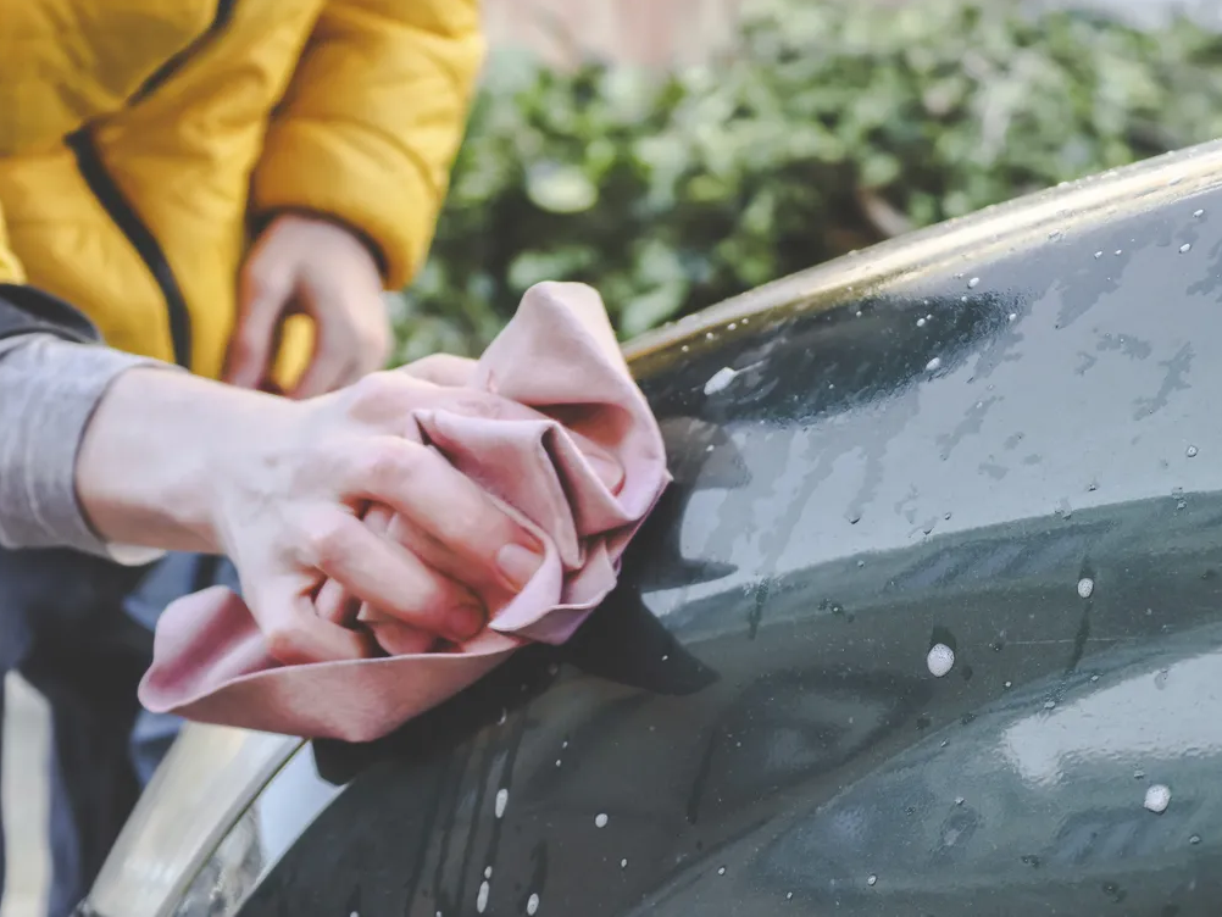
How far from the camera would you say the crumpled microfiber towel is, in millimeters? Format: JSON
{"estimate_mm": 840}
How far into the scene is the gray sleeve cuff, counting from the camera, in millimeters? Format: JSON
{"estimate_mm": 956}
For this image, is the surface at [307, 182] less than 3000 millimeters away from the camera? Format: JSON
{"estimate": true}
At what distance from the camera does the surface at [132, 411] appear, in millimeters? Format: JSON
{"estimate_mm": 945}
